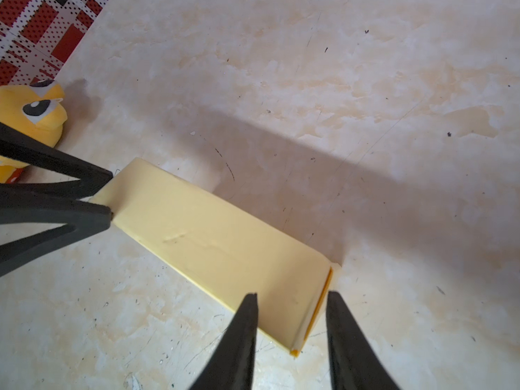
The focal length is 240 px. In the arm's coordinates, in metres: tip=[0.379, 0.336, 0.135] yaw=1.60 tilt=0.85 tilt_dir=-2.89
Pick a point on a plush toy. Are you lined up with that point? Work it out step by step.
Plush toy: at (26, 107)
Going straight down, the gripper lands at: (294, 306)
Gap right in the image: about -0.355 m
Gap up in the image: about 0.190 m
Image right, in the arm's axes = (cos(yaw), sin(yaw)) = (cos(1.60), sin(1.60)) = (-0.029, 1.000)
Image up, in the arm's axes = (-sin(yaw), cos(yaw)) = (-1.000, -0.029)
Move = gap right * image right + gap up * image up = -0.355 * (-0.029, 1.000) + 0.190 * (-1.000, -0.029) = (-0.180, -0.361) m
Goal = tip + move = (0.379, 0.336) + (-0.180, -0.361) = (0.199, -0.025) m
Length of the move = sqrt((-0.180)^2 + (-0.361)^2) = 0.403 m
Lined up (within 0.02 m)? 0.403 >= 0.02, so no
